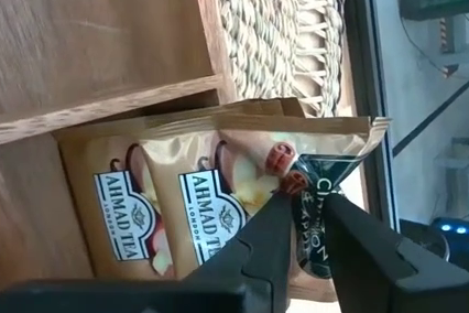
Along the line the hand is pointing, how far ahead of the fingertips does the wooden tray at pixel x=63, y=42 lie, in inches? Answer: 1.2 in
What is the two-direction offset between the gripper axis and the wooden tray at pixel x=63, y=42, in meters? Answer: left by 0.082 m / up by 0.045 m
